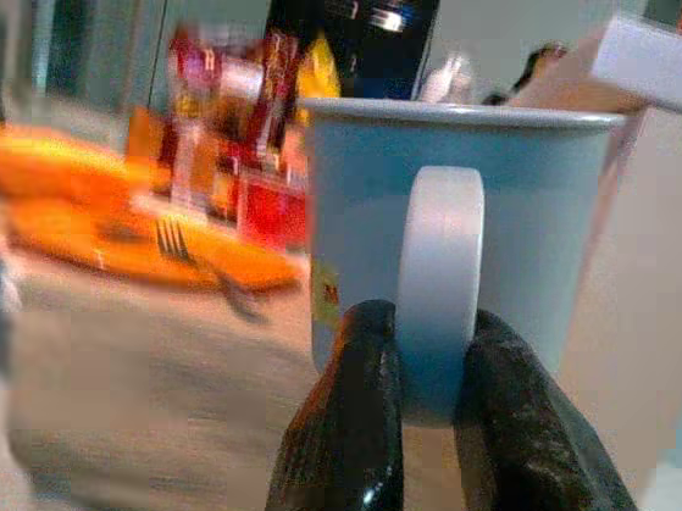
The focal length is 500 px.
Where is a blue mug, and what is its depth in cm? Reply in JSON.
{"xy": [456, 232], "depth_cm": 8.3}
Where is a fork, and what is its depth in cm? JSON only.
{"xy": [173, 242], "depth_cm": 45.1}
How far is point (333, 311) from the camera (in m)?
0.13
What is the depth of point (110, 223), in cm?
45.1
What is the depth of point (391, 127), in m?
0.10
